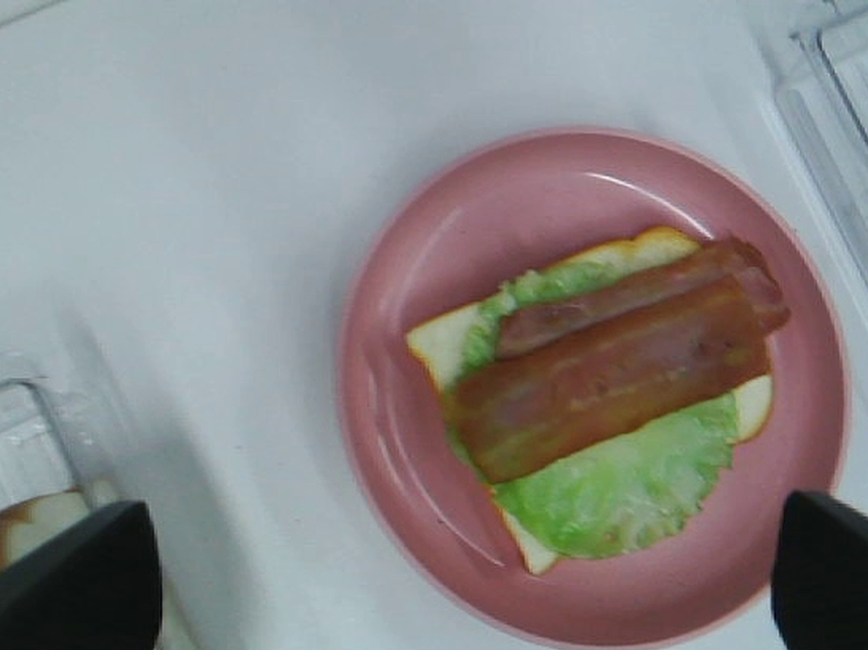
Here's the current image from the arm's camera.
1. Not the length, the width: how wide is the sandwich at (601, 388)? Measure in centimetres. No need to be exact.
15 cm
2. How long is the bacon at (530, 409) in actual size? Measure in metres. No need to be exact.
0.13 m
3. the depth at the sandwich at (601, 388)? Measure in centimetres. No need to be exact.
31 cm
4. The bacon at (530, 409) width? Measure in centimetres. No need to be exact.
4 cm
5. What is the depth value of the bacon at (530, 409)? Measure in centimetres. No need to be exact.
31 cm
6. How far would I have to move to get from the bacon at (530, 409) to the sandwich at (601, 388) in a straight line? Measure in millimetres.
30 mm
